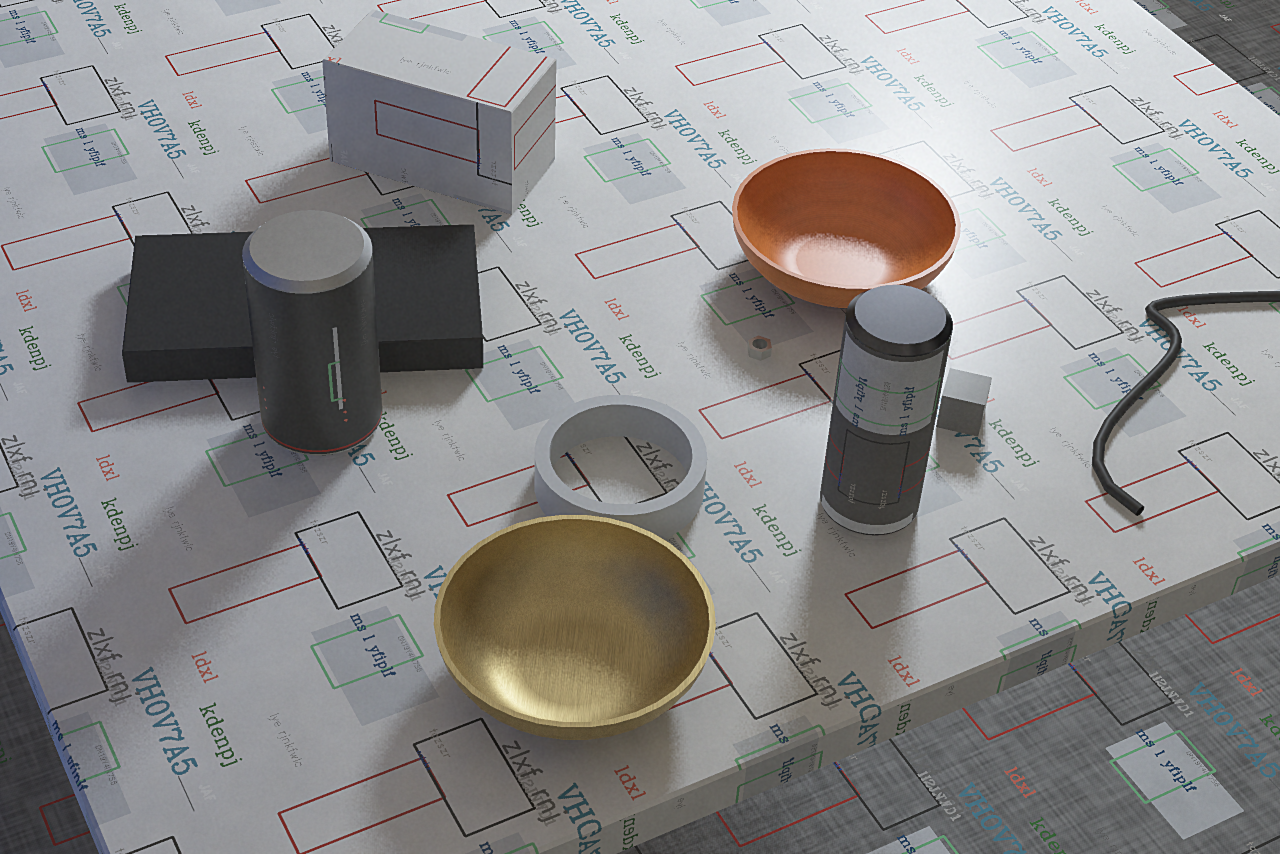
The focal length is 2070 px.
### Range to the can at (314, 331)? A rough figure will do.
105 centimetres

### Give me the depth of the bowl at (574, 626). A rough figure will do.
103 centimetres

### What's the 3D distance the bowl at (574, 626) to the point at (684, 145)? A rough figure will do.
42 centimetres

### Which of the two, the nut at (759, 344) or the point at (430, 3), is further from the camera?
the point at (430, 3)

### Looking at this photo, what's the depth of the point at (1075, 824)? A rough figure will do.
200 centimetres

### How far is the point at (880, 385) from me, looking through this camera? A rough figure will do.
102 centimetres

